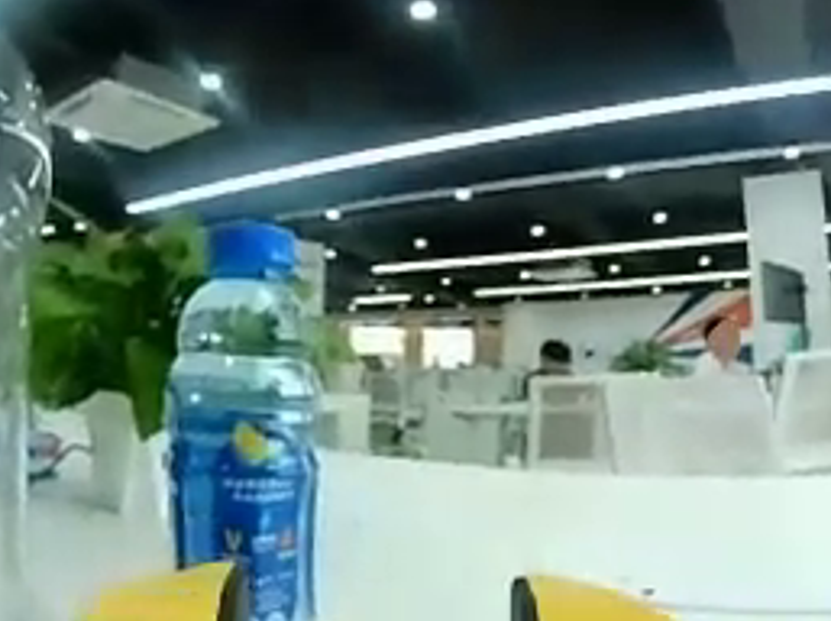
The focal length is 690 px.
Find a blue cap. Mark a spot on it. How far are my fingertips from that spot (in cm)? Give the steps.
Where the fingertips would meet: pixel (442, 528), depth ≈ 12.8 cm
Blue cap: pixel (247, 250), depth ≈ 29.6 cm
Ahead = object depth - fingertip depth = 29.6 - 12.8 = 16.8 cm
Right of the fingertips ≈ -7.2 cm
Down from the fingertips ≈ -5.4 cm
Straight-line distance = sqrt(ahead^2 + right^2 + down^2) = sqrt(16.8^2 + (-7.2)^2 + (-5.4)^2) = 19.1 cm
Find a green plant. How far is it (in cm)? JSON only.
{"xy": [111, 292], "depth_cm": 57.0}
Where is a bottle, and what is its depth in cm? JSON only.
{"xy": [240, 396], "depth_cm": 26.8}
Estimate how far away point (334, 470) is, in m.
1.067
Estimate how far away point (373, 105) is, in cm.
423.6
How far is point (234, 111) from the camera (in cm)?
432.4
